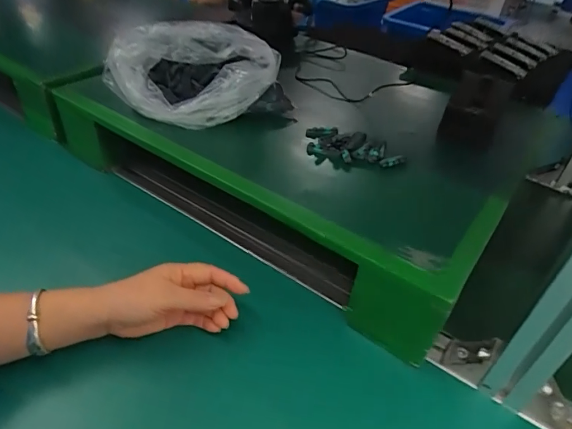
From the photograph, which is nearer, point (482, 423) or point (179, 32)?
point (482, 423)

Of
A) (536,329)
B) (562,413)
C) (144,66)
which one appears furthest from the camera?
(144,66)

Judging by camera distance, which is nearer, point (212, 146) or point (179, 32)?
point (212, 146)

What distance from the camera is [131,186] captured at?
0.636 meters

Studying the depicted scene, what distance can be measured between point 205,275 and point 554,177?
61.2 centimetres

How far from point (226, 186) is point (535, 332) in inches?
12.79

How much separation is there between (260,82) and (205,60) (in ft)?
0.412

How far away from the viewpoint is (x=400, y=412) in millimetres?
446

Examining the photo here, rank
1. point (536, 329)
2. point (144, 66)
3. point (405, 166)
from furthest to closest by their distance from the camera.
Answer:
point (144, 66) > point (405, 166) > point (536, 329)

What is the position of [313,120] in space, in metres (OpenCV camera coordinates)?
(0.047, -0.159, 0.720)

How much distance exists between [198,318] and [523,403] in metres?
0.320

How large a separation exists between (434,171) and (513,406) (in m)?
0.271

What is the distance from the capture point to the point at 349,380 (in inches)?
18.52

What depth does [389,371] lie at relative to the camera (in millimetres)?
445

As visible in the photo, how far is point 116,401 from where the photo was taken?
0.526m

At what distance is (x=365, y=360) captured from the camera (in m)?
0.455

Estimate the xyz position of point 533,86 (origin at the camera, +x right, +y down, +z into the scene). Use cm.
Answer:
(40.8, -21.2, 70.5)

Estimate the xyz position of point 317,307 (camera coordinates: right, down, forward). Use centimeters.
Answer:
(3.6, 10.5, 48.2)

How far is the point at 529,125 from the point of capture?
64.7cm

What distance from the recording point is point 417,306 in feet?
1.273

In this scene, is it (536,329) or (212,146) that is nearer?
(536,329)

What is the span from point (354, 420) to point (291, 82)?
0.517 m

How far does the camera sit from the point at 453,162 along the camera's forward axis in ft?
1.802
